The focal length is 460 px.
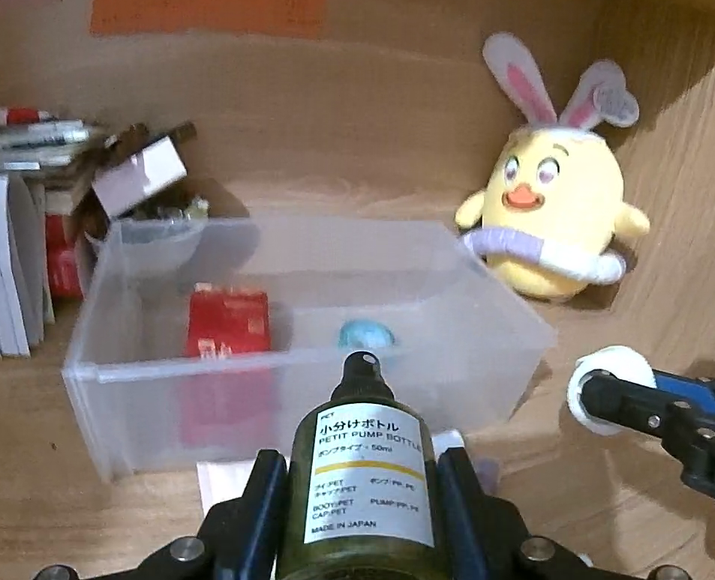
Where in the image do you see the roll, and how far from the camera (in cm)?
[611,359], 18.3 cm

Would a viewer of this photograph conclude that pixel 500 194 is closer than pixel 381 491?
No

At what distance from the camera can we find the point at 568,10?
0.420 meters

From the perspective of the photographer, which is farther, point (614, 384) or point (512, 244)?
point (512, 244)

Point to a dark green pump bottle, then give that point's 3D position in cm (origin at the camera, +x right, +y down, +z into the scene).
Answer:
[364,497], at (0.1, 4.3, 8.9)

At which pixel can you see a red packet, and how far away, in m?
(228,322), 0.296 m

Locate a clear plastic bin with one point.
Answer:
(214, 371)

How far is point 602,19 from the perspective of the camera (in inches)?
16.69

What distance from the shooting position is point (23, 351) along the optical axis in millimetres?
261

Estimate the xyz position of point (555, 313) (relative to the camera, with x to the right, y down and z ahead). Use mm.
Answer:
(201, 20, 438)

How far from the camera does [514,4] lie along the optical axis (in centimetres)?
40.7

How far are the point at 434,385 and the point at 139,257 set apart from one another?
224mm

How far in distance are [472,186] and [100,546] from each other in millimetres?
494

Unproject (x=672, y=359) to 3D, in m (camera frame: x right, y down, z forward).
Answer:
(0.316, 0.060, 0.380)

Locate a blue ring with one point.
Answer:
[364, 335]

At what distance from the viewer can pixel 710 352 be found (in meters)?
0.336

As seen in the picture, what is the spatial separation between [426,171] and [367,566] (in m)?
0.455

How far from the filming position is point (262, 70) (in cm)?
38.1

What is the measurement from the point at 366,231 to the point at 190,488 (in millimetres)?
225

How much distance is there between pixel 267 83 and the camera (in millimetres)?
390

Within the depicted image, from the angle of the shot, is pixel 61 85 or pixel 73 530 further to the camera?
pixel 61 85

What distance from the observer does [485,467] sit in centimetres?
22.9
